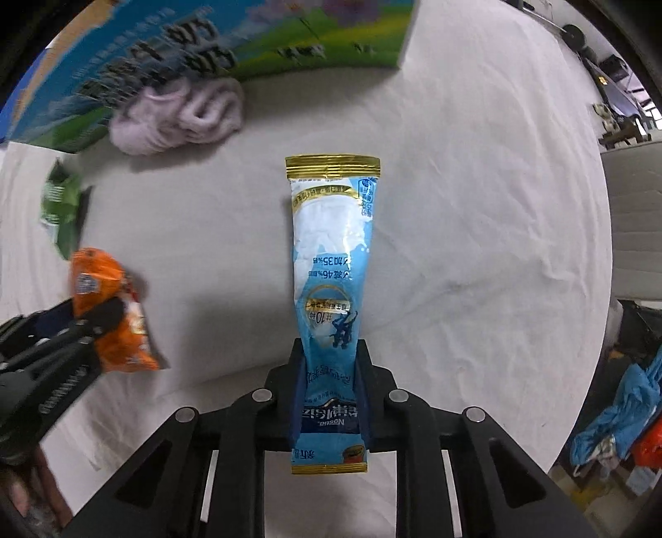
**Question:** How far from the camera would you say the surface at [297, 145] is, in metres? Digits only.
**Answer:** 0.161

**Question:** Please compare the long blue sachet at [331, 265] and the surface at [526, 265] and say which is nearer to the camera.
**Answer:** long blue sachet at [331, 265]

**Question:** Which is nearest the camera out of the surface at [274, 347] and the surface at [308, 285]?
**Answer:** surface at [308, 285]

